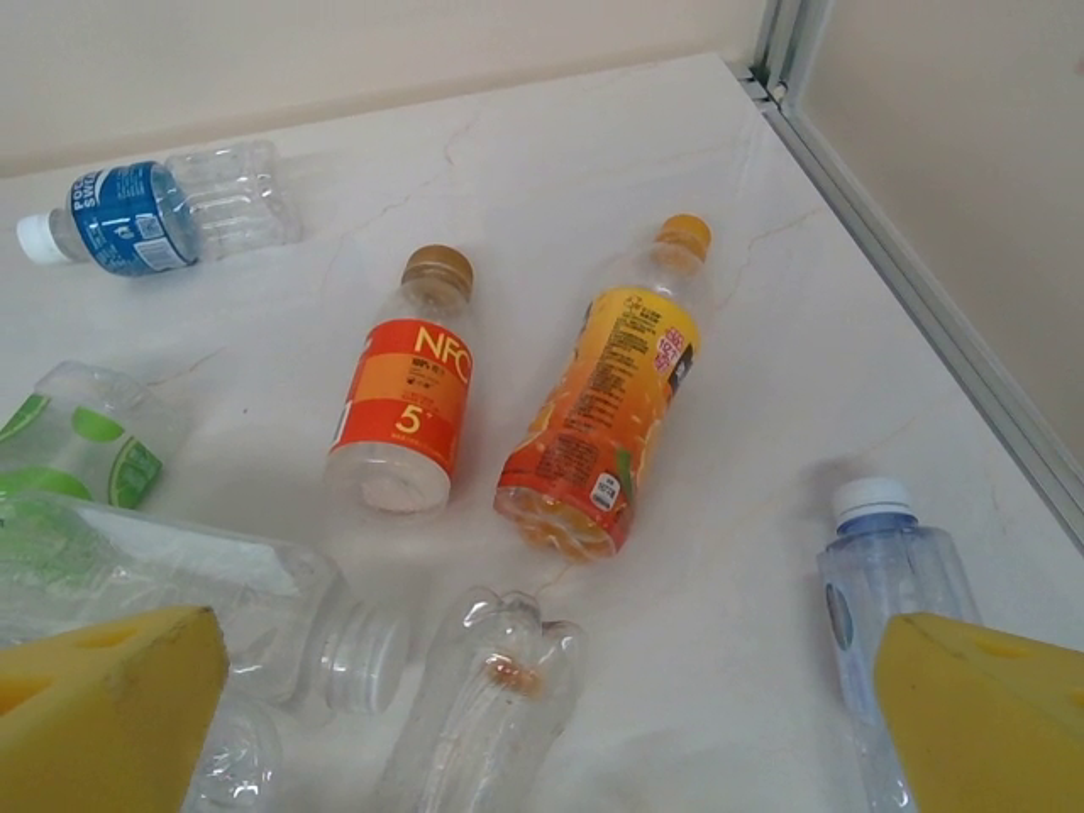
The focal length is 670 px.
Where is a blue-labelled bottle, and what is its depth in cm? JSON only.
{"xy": [141, 219], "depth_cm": 39.0}
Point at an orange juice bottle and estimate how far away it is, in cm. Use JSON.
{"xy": [569, 481], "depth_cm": 27.9}
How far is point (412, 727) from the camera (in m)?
0.25
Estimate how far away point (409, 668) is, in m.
0.30
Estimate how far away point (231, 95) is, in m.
0.50
